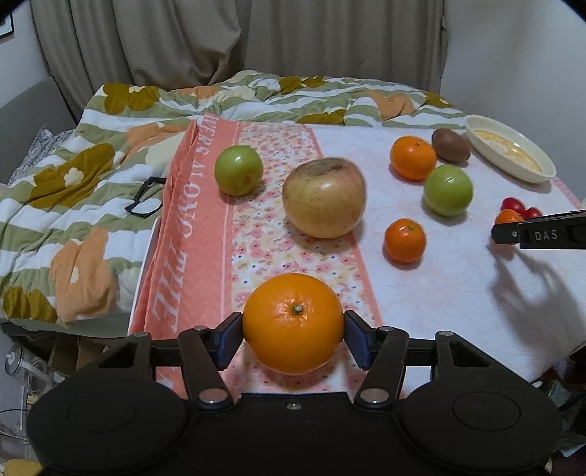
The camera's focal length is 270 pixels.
Q1. To get to the large orange located at (x=293, y=318), does the green apple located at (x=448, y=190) need to travel up or down in the frame?
A1. down

Q2. Does the green apple need to be pushed right or left to be horizontally centred in the photo?
A2. left

Q3. Where the bowl located at (x=475, y=123) is the reference, is the large orange located at (x=293, y=318) right or left of it in the photo?
A3. left

Q4. If the robot picked up the large orange located at (x=293, y=318) and carried it to the green apple, would that object end up farther from the camera or closer to it than where it started?
A4. farther

Q5. Which way does the bowl located at (x=475, y=123) have to go in the picture to reach the large orange located at (x=293, y=318)? Up or down?
A5. down

Q6. Is the bowl located at (x=475, y=123) farther from or closer to the camera than the large orange located at (x=293, y=318)? State which.
A6. farther

Q7. Is the width of the large orange located at (x=293, y=318) smaller than 3 cm? (yes/no)
A7. no

